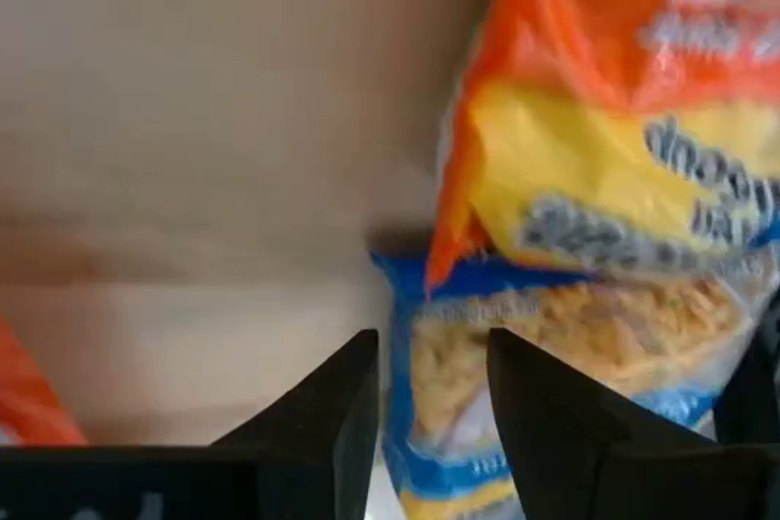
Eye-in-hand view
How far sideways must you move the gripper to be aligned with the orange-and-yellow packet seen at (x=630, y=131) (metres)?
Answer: 0.031 right
